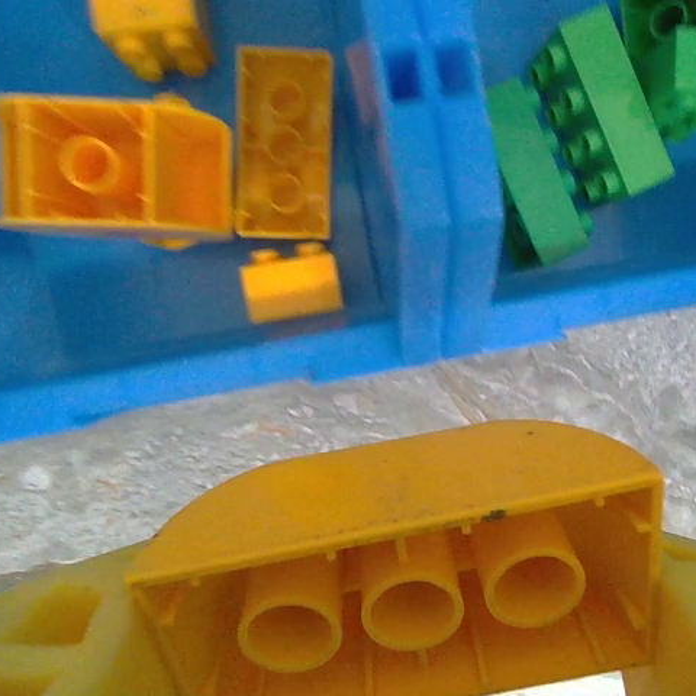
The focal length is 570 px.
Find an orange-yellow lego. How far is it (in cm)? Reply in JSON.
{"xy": [284, 83], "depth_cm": 19.6}
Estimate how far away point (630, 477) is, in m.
0.07
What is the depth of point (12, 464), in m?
0.22
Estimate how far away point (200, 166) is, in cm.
15.9
